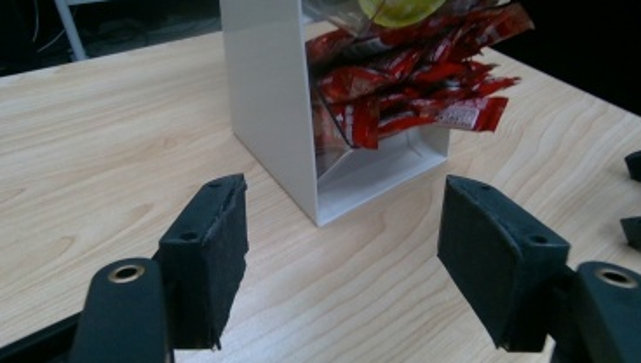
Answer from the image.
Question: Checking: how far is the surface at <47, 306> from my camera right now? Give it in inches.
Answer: approx. 7.9 in

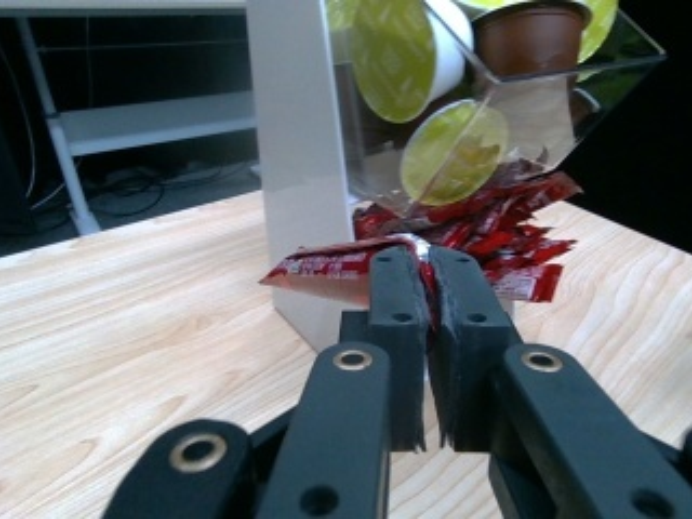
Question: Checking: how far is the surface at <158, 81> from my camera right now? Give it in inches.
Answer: approx. 73.9 in

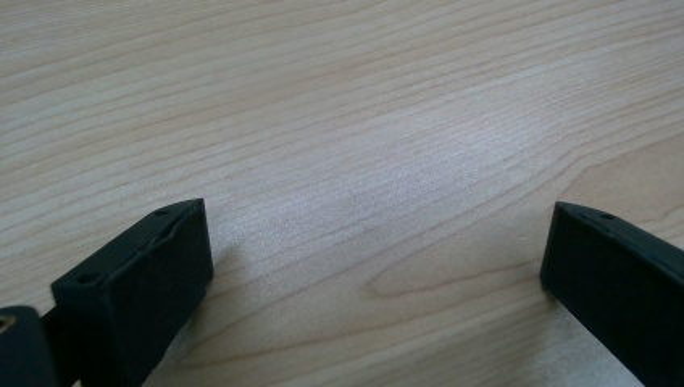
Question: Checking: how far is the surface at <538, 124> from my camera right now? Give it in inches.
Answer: approx. 4.8 in

